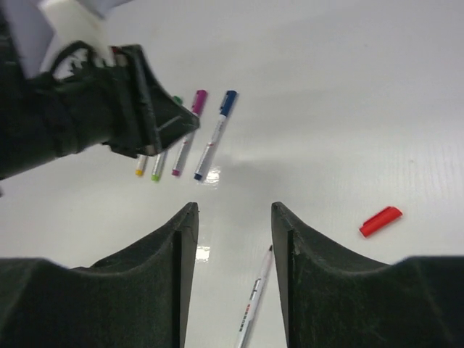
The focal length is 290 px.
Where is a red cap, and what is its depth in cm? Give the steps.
Position in the image: (380, 220)
Opposite edges: (360, 232), (399, 208)
Apparent size = √((399 - 360)² + (232 - 208)²) = 46 px
Real size ≈ 4.3 cm
Distance = focal length · real size / apparent size = 290 · 4.3 / 46 = 27.1 cm
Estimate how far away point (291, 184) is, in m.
0.340
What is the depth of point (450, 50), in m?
0.311
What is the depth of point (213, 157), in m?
0.400
